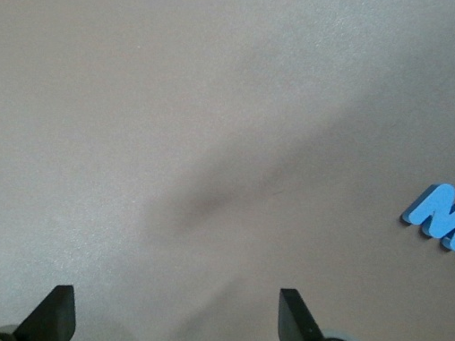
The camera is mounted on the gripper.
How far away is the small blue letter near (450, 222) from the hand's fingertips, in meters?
0.17 m

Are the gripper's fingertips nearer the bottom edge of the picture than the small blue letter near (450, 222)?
yes

